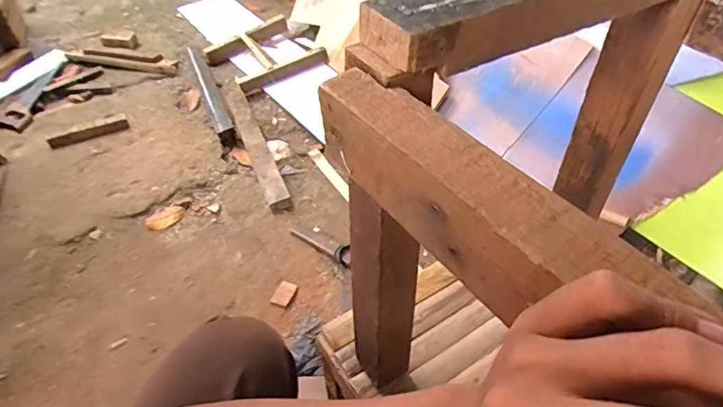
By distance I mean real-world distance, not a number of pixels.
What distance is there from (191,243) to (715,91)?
4.187ft

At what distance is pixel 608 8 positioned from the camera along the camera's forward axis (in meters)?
0.34

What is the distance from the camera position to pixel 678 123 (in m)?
1.09

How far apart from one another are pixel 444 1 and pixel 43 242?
1.28 m

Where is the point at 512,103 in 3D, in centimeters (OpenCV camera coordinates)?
(42.6, -28.1, 135.1)

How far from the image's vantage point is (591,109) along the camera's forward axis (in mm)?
503

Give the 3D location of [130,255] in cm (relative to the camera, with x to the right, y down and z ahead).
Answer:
(-57.1, 12.9, 121.9)

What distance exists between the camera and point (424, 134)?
0.25m

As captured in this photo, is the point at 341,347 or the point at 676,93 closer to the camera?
the point at 341,347

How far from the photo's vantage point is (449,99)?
56.59 inches

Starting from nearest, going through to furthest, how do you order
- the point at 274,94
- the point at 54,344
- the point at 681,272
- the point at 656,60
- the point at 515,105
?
the point at 656,60, the point at 54,344, the point at 681,272, the point at 515,105, the point at 274,94

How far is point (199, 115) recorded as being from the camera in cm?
161.2

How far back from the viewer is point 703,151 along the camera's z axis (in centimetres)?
106.9

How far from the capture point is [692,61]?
1.05m

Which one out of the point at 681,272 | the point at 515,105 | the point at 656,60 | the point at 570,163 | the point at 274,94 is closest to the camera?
the point at 656,60

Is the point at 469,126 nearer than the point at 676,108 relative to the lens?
No

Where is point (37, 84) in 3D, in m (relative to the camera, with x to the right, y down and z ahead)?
(-1.056, -0.389, 1.604)

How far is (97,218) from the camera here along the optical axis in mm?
1291

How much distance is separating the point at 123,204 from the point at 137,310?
0.36 m

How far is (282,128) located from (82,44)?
962 millimetres

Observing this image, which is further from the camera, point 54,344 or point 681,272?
point 681,272

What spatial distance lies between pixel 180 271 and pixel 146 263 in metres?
0.10

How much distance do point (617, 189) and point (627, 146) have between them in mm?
731
